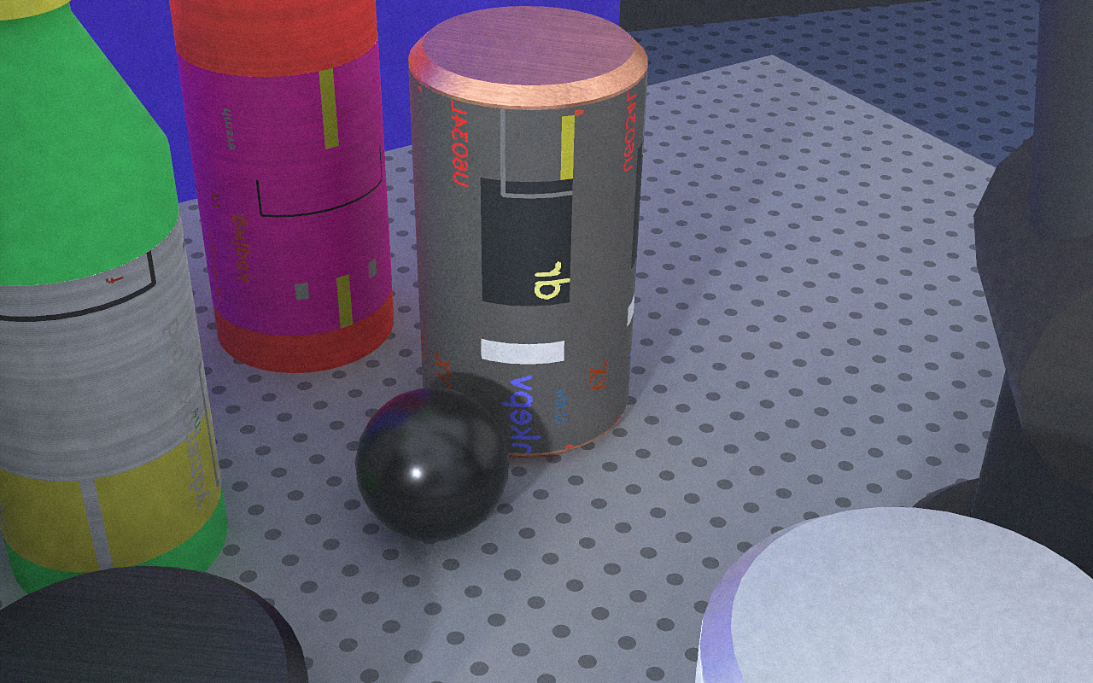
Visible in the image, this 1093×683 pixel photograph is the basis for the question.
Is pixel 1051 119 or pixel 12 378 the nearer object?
pixel 1051 119

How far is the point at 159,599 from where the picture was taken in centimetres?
31.5

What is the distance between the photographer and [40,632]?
0.306m

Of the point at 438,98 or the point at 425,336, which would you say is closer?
the point at 438,98

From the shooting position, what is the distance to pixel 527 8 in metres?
0.394

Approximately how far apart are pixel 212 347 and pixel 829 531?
30.2cm

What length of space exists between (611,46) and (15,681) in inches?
8.56

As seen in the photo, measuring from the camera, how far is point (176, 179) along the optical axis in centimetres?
71.1

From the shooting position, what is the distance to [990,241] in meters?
0.299

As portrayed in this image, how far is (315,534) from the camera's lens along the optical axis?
38.6 centimetres

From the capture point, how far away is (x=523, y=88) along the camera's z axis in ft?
1.141

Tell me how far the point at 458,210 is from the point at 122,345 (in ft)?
0.322

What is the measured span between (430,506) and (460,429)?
0.022 metres

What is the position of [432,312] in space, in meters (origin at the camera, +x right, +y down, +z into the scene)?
(-0.034, -0.009, 0.399)

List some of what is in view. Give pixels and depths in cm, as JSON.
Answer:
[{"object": "can", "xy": [528, 217], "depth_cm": 36.4}]

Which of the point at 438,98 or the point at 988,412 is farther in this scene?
the point at 988,412

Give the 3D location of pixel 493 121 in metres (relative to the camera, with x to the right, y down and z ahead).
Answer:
(-0.014, -0.057, 0.350)

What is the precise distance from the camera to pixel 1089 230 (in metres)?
0.259
